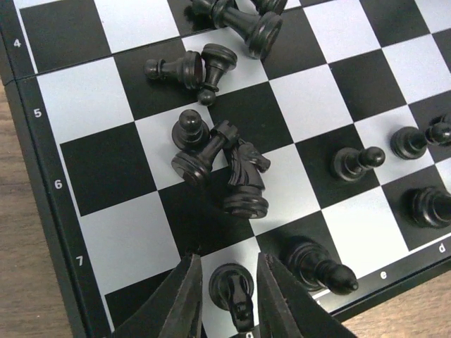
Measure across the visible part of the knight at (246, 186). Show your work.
Physical size ≈ 3.1 cm
Edge pixels: (246, 217), (248, 142)
Apparent size = √((248 - 246)² + (217 - 142)²) = 75 px
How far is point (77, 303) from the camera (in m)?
0.104
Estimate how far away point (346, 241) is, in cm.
12.0
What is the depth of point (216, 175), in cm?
11.8
